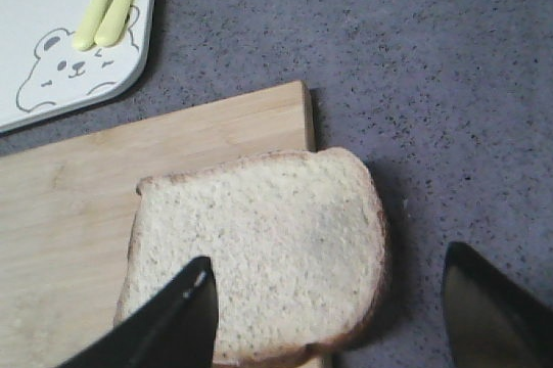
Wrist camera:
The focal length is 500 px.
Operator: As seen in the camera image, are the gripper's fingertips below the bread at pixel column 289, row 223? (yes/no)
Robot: Yes
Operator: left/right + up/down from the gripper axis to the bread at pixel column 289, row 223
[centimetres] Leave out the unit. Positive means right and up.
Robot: -2.1, -5.1
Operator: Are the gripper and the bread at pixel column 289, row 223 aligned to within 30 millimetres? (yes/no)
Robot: No
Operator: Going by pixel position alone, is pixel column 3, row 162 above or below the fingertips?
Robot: Above
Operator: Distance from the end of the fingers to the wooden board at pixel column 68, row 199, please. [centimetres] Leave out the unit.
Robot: 26.6
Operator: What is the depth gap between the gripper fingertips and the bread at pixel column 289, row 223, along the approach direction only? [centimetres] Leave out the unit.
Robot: 12.3
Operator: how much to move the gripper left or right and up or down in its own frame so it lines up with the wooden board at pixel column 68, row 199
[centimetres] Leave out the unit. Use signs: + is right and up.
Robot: -16.7, -7.3
